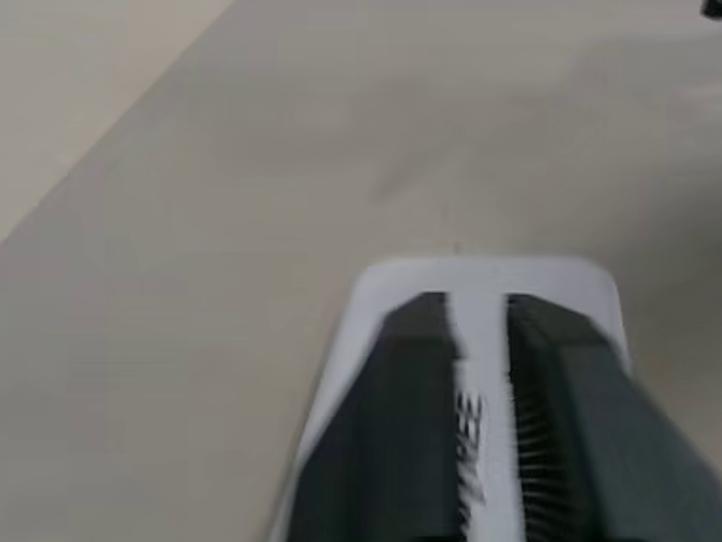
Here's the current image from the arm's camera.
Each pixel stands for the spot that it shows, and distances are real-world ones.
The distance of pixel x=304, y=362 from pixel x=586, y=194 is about 15.2 centimeters.
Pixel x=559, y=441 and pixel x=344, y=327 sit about 20.4 centimeters from each other.
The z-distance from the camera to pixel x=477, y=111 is 40.7 centimeters.
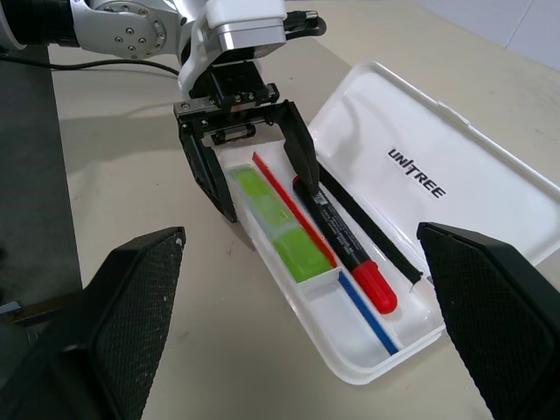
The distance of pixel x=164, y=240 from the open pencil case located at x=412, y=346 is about 17.9 centimeters.
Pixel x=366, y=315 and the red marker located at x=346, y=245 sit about 5.0 centimeters from each other.
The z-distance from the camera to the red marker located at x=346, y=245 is 24.7 centimeters.
